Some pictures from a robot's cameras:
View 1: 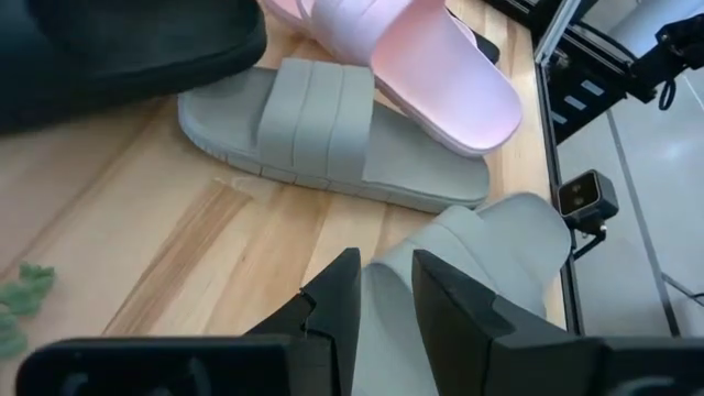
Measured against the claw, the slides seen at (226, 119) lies left.
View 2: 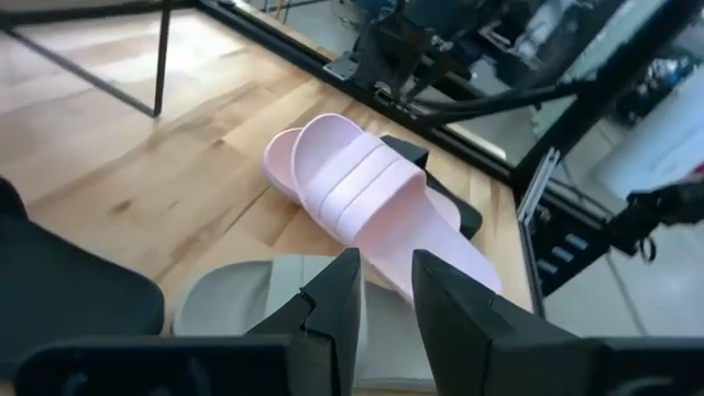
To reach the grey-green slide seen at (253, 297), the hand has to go left.
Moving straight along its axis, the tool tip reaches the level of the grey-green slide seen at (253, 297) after 14 cm.
